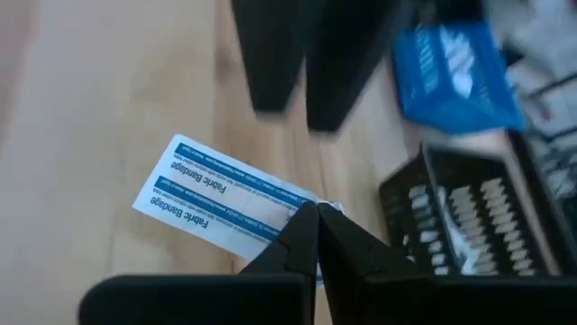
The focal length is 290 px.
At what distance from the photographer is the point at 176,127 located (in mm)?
155

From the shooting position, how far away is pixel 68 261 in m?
0.114

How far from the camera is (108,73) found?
0.481 feet

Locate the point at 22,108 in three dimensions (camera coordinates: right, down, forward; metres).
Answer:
(-0.112, -0.023, 0.123)

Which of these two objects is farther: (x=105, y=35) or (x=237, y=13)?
(x=105, y=35)

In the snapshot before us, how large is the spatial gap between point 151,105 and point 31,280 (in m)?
0.089

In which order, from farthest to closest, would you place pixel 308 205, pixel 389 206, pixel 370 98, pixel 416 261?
1. pixel 370 98
2. pixel 389 206
3. pixel 416 261
4. pixel 308 205

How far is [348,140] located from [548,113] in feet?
11.253

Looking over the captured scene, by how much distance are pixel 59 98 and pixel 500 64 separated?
37.0 cm

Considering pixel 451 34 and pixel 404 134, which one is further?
pixel 451 34

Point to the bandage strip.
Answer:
[290, 215]

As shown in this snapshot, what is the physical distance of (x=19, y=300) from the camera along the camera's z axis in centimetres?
10.4

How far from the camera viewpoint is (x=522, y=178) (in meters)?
0.369

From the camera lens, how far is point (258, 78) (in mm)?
78

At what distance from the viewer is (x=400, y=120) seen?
0.885ft

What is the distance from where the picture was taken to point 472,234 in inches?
9.45

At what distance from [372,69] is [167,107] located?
4.34 inches

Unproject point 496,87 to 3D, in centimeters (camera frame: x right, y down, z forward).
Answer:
(21.2, -7.8, 29.6)
